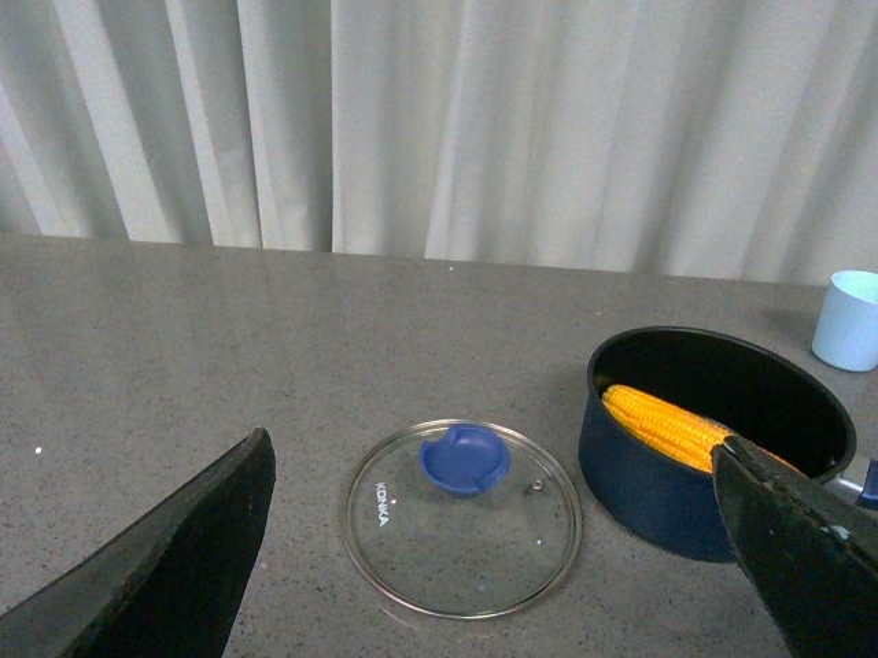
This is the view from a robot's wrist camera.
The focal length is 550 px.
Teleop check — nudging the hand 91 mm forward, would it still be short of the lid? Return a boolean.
True
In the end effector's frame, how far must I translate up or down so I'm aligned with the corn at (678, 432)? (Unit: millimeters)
Go 170 mm down.
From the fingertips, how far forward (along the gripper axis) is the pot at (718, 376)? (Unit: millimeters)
293 mm more.
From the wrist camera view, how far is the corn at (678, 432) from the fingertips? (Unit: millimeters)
Something like 309 mm.
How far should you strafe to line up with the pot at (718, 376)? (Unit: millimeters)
Maybe 221 mm right.
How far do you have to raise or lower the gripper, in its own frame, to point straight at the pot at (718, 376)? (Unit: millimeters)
Go 182 mm down.
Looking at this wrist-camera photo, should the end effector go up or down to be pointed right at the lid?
The gripper should go down.
